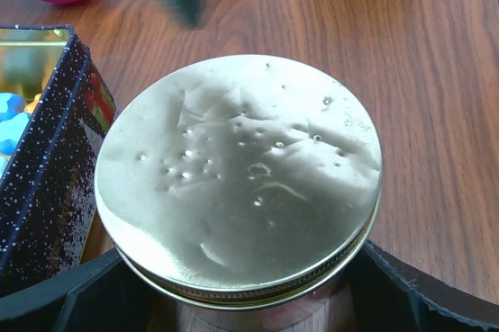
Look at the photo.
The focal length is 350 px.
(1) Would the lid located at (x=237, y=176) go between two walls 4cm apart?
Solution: Nope.
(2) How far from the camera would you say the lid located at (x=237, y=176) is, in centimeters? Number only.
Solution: 9.4
